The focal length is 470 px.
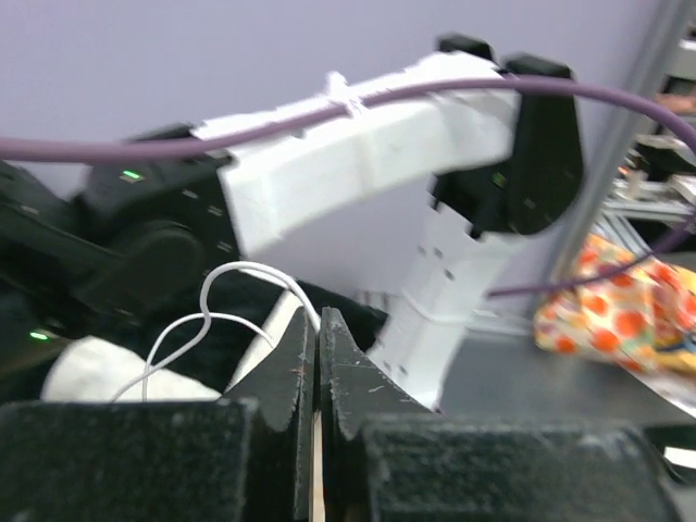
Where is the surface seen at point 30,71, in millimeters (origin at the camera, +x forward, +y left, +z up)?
(614, 436, 261)

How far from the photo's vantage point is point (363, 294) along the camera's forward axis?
0.795 metres

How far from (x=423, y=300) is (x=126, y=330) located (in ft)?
0.908

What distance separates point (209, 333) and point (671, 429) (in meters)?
0.588

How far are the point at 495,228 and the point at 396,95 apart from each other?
0.126 m

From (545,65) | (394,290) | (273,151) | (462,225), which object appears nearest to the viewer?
(273,151)

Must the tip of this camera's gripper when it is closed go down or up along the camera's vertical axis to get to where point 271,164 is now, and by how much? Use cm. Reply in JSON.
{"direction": "up", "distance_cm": 6.6}

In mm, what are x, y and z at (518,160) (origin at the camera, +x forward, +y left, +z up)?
(294, -104, 62)

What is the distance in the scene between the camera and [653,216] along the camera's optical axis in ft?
3.587

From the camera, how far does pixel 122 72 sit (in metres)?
0.612

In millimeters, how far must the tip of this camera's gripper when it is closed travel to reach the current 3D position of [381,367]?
304

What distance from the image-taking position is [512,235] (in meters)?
0.340

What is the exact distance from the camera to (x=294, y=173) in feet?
0.767

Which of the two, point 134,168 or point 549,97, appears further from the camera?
point 549,97

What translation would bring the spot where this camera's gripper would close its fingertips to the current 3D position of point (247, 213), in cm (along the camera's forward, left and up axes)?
(7.8, 4.0, 4.2)

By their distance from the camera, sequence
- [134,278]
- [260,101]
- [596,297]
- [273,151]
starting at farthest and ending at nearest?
[596,297] → [260,101] → [273,151] → [134,278]

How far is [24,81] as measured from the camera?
622mm

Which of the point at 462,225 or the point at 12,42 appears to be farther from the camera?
the point at 12,42

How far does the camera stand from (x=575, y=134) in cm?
30.1

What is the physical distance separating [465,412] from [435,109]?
47.0 centimetres

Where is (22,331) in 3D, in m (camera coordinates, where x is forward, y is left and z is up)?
(0.206, 0.150, -0.032)

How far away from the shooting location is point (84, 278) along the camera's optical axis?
0.197 metres

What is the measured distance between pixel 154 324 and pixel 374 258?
1.306 feet

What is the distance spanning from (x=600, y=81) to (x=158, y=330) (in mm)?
599

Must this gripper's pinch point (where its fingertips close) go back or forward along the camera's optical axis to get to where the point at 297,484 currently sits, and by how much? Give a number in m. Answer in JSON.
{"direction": "back", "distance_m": 0.095}

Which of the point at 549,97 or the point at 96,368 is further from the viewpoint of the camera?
the point at 96,368

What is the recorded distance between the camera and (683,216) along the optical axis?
1.083 m
